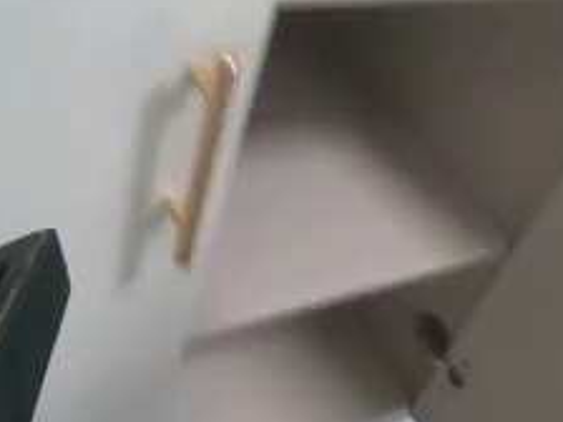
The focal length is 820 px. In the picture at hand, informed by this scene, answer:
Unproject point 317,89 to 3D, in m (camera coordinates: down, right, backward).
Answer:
(-0.137, 0.044, -0.943)

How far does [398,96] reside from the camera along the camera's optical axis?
940mm

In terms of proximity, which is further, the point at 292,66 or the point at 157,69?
the point at 292,66

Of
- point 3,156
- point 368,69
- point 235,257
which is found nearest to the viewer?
point 3,156

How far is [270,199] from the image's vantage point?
79.5 cm

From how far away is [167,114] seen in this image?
422 mm

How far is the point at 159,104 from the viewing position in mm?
416

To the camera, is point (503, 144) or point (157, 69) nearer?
point (157, 69)

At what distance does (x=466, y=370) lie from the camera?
2.932 feet

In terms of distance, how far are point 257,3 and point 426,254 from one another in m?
0.438

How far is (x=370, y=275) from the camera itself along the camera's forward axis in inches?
29.55

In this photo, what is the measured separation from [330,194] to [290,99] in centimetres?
14.7

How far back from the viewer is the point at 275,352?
996mm

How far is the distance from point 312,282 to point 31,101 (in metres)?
0.396

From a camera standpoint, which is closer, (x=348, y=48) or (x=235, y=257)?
(x=235, y=257)

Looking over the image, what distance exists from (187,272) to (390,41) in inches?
19.71

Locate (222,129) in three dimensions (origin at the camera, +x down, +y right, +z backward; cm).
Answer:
(-4.3, -3.0, -44.1)

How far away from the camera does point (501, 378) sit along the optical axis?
0.858 metres

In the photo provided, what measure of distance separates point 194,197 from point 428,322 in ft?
1.788

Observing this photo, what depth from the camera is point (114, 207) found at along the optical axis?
448 mm

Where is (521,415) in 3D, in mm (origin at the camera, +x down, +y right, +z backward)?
(219, 259, -848)

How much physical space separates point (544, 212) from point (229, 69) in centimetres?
45.7

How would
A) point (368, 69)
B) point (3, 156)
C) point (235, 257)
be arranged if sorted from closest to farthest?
point (3, 156), point (235, 257), point (368, 69)
